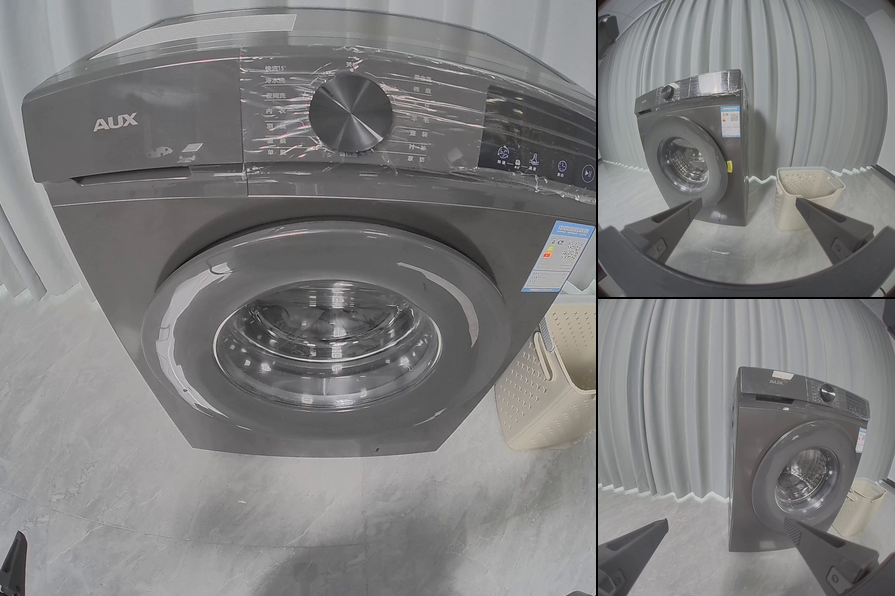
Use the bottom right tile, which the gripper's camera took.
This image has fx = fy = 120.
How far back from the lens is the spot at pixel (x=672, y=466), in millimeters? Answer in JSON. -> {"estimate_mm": 833}
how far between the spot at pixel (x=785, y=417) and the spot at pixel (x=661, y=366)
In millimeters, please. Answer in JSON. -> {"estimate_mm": 911}
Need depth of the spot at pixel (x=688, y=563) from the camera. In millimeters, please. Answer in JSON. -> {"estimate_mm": 412}
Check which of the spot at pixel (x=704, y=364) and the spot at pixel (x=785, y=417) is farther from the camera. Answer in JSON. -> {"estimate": "spot at pixel (x=704, y=364)"}
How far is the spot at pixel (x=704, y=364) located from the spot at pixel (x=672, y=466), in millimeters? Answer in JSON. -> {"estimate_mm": 796}
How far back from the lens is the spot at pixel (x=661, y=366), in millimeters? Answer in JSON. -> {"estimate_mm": 666}
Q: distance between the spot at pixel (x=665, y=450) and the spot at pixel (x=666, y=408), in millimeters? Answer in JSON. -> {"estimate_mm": 336}
